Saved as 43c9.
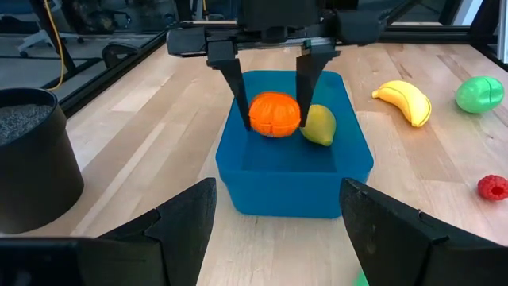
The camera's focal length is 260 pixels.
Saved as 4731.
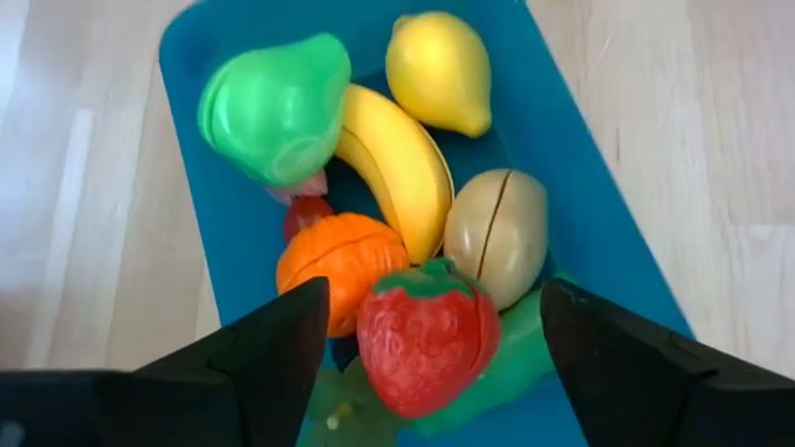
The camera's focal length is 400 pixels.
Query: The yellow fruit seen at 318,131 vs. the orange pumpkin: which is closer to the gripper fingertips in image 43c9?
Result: The orange pumpkin
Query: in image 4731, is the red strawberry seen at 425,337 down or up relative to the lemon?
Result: Down
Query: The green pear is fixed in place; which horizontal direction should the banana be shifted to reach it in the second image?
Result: Left
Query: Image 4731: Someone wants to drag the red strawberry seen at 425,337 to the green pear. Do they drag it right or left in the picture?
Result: Left
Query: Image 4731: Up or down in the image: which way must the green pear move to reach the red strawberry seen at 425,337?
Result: Down
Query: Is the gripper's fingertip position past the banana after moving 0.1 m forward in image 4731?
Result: Yes
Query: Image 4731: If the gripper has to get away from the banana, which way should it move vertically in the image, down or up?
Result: Down
